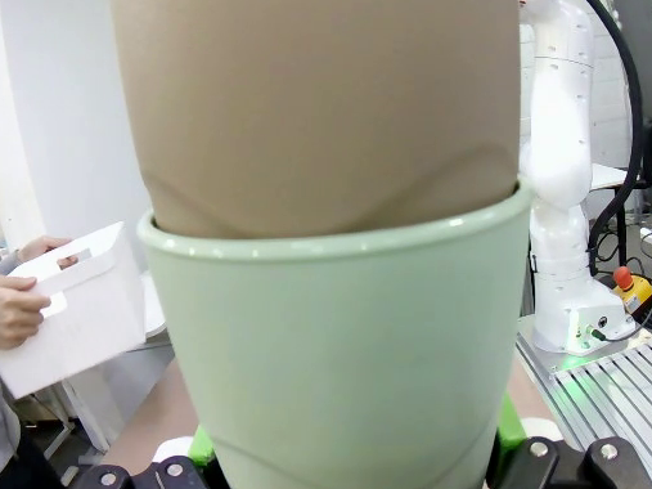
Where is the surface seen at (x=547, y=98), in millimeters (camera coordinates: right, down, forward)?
(359, -236, 674)

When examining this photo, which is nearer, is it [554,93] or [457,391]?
[457,391]

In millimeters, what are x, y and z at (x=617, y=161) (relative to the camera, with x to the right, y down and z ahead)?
(2566, -731, 3507)

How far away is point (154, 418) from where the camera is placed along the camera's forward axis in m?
0.65

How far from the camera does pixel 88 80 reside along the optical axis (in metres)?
2.30

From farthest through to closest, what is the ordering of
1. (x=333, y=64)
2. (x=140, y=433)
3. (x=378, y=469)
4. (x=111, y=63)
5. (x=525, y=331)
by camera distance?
(x=111, y=63)
(x=525, y=331)
(x=140, y=433)
(x=378, y=469)
(x=333, y=64)

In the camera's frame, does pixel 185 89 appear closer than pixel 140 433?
Yes

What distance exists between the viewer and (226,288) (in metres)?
0.07

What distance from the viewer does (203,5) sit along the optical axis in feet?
0.18

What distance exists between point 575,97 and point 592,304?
385mm

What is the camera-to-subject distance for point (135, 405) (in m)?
2.10

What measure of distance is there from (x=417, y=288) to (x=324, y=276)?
13 mm

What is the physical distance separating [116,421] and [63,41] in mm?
1974

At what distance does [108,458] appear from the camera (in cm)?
56.5

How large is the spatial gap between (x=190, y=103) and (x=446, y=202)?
38mm

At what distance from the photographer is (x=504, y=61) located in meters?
0.06

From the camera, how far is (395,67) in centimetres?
5.6

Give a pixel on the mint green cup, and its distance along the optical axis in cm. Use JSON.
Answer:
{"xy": [350, 369], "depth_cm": 6.7}
